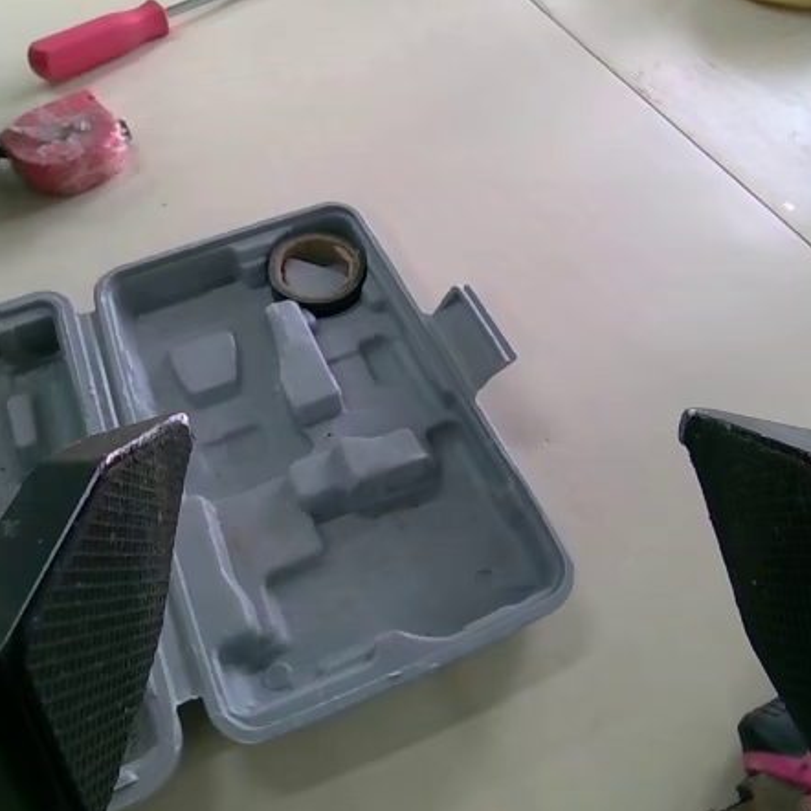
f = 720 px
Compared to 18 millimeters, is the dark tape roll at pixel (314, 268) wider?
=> yes
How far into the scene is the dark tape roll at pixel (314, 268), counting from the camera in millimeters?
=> 313
